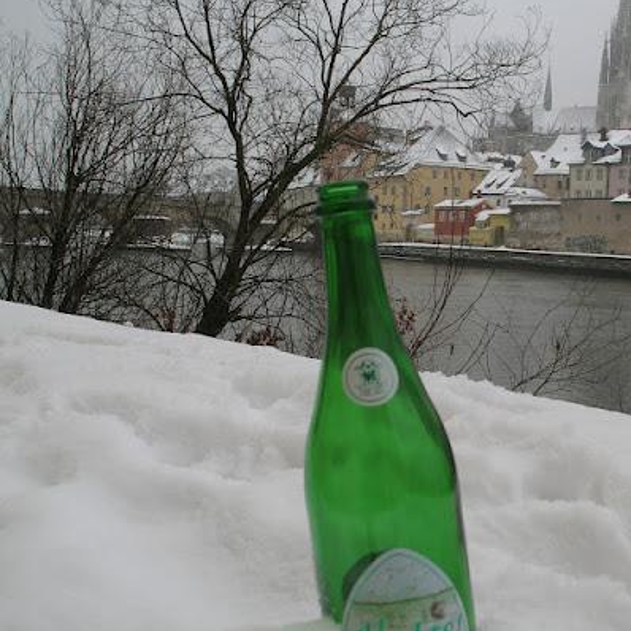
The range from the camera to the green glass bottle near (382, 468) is 53 cm.
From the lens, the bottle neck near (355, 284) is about 52 cm away.
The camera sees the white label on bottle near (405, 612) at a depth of 50 cm.
